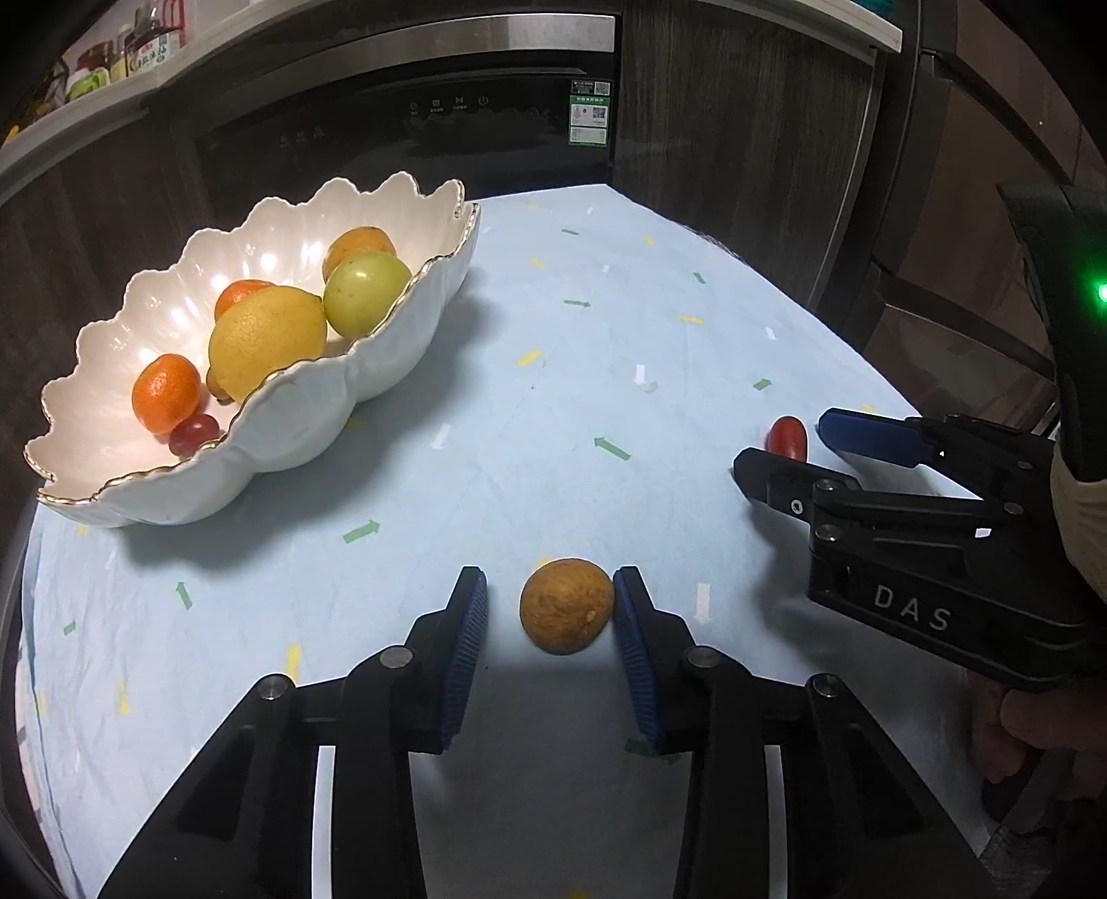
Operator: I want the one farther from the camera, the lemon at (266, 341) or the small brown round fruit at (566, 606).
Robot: the lemon
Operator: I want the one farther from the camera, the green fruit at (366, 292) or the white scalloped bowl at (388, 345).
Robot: the green fruit
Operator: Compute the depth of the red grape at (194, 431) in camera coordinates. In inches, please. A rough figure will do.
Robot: 6 in
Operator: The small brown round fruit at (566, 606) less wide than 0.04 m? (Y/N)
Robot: Y
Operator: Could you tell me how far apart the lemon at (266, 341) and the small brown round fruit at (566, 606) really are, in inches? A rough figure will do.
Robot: 6 in
